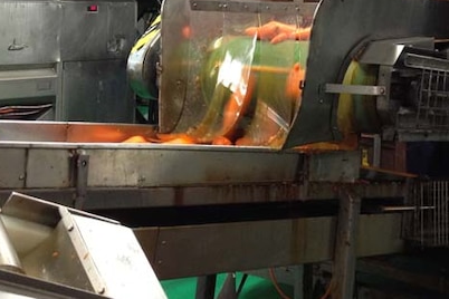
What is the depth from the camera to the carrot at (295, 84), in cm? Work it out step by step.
Edge pixels: (299, 63), (292, 100)
Real span across the line of sight ≈ 12.6 cm
Apparent span = √((299 − 292)² + (100 − 63)²) = 38 px
Focal length ≈ 880 px
Depth = focal length × real span ÷ apparent span = 880 × 12.6 ÷ 38 = 291.8 cm
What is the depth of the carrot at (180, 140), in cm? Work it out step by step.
Edge pixels: (164, 141), (195, 141)
Real span across the line of sight ≈ 10.7 cm
Apparent span = 195 − 164 = 31 px
Depth = focal length × real span ÷ apparent span = 880 × 10.7 ÷ 31 = 303.7 cm
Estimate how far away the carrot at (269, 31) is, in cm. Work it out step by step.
Edge pixels: (244, 34), (300, 29)
Real span across the line of sight ≈ 19.4 cm
Apparent span = √((300 − 244)² + (34 − 29)²) = 56 px
Depth = focal length × real span ÷ apparent span = 880 × 19.4 ÷ 56 = 304.9 cm
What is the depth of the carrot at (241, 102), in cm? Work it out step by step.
Edge pixels: (246, 76), (236, 139)
Real span across the line of sight ≈ 22.2 cm
Apparent span = √((246 − 236)² + (139 − 76)²) = 64 px
Depth = focal length × real span ÷ apparent span = 880 × 22.2 ÷ 64 = 305.2 cm
